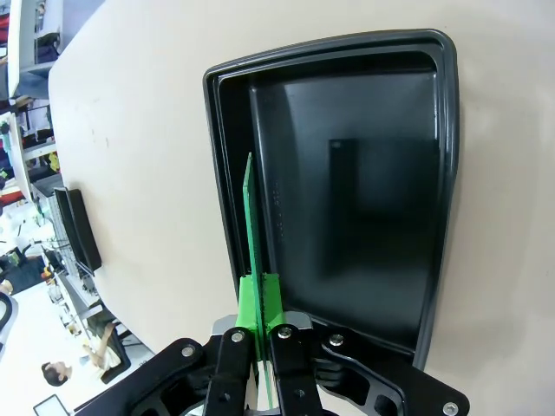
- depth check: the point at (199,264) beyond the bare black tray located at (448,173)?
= yes
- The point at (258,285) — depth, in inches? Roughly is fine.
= 5
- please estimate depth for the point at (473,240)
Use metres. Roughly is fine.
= 0.14
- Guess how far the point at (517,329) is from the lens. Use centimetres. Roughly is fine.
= 13
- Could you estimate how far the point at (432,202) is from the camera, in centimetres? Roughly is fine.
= 14
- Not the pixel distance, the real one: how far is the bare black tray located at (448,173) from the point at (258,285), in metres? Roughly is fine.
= 0.09
